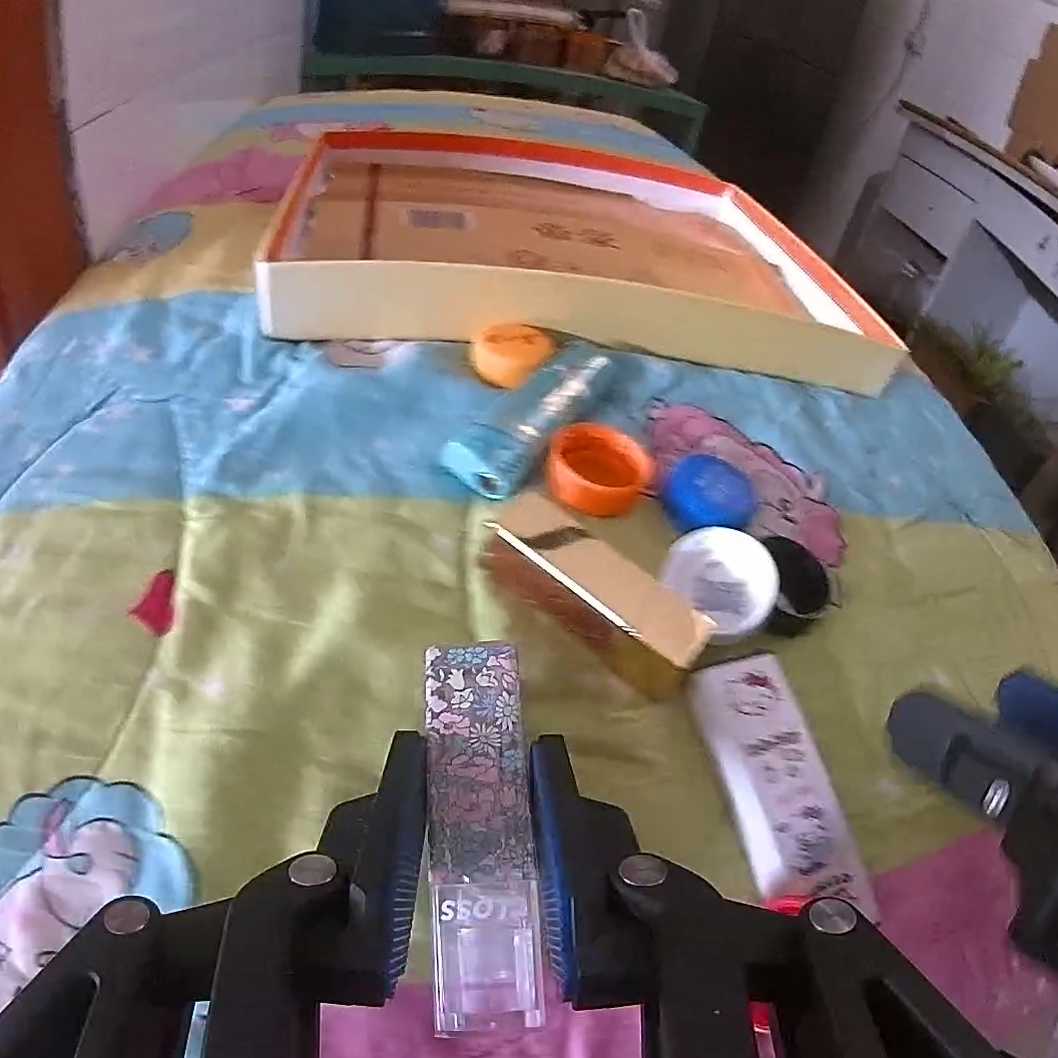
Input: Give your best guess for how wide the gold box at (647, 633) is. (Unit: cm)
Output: 2.3 cm
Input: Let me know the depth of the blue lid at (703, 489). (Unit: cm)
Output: 18.0 cm
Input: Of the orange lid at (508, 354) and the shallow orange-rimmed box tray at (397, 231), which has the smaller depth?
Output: the orange lid
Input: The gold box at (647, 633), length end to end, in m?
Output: 0.061 m
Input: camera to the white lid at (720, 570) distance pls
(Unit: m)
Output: 0.159 m
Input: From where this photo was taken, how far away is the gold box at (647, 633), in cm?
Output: 14.1 cm
